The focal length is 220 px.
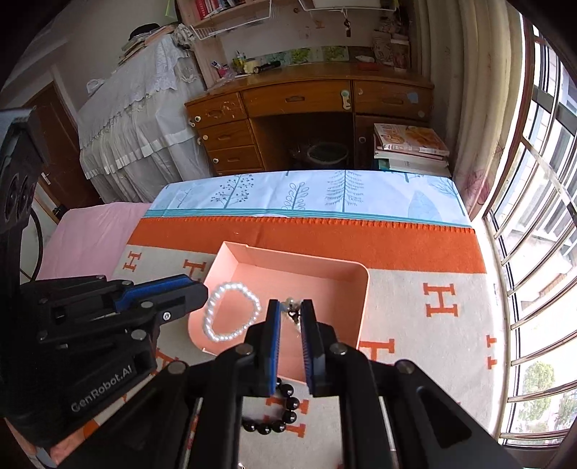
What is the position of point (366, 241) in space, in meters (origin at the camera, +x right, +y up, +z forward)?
(0.104, 0.010, 0.285)

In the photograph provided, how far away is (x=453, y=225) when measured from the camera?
0.269 meters

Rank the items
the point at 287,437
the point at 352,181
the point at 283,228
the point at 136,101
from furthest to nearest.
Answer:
1. the point at 136,101
2. the point at 352,181
3. the point at 283,228
4. the point at 287,437

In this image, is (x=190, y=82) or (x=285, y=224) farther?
(x=190, y=82)

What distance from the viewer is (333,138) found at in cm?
114.9

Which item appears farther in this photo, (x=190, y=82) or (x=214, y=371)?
(x=190, y=82)

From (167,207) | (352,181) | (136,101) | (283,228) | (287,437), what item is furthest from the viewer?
(136,101)

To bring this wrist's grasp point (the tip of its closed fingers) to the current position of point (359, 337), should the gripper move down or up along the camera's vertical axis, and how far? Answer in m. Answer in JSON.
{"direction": "down", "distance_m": 0.042}

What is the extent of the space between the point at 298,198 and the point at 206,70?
124.7cm

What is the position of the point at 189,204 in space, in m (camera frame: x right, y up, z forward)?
(-0.208, 0.092, 0.419)

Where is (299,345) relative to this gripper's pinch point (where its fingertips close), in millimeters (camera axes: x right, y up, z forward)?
(9, -68, 94)

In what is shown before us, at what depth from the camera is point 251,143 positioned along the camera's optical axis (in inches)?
41.32

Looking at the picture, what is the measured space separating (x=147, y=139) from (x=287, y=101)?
0.861 m

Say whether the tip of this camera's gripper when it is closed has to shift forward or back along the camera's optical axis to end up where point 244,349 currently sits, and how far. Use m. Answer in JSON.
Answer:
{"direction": "back", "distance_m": 0.049}

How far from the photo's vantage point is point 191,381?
0.210 ft

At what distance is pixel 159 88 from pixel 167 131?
27.5 centimetres

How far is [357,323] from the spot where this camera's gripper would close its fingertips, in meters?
0.097

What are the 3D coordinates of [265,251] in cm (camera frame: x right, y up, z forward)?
(-2.7, -0.3, 25.2)

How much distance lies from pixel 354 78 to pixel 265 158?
0.657 m

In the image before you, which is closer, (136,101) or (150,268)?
(150,268)

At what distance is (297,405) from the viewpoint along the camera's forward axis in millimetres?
180

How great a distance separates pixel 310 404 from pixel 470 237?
312 millimetres

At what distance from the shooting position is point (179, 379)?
6.0cm

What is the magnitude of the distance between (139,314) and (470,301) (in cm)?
32.3

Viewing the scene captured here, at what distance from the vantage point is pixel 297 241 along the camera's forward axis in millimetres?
307

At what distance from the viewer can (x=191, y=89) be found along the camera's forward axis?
37.72 inches

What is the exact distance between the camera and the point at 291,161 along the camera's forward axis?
4.131 feet
